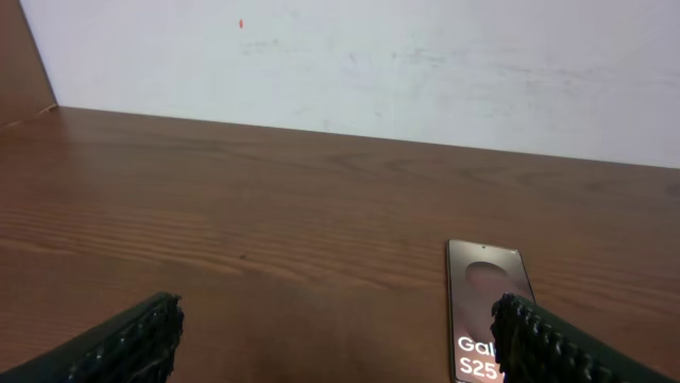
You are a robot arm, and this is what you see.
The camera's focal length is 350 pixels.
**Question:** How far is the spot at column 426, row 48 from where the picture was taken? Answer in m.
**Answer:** 0.522 m

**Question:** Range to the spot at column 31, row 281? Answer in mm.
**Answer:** 295 mm

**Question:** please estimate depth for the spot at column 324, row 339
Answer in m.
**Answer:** 0.271 m

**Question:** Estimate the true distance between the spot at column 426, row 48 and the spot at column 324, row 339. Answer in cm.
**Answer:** 44.1 cm

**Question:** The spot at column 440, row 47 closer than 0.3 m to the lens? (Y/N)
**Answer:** N

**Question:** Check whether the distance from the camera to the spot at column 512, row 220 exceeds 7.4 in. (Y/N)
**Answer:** Y

